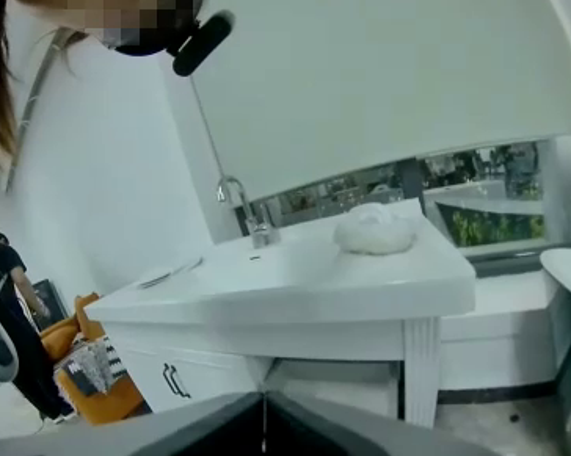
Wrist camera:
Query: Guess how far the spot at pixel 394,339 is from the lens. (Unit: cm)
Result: 28.8
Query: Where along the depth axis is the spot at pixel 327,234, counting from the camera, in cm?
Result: 70.1
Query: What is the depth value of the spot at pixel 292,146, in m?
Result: 0.930
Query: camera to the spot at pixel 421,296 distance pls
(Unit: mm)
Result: 228
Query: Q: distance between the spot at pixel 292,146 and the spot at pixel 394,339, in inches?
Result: 31.8
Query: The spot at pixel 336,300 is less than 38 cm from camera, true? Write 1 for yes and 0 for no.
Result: 1
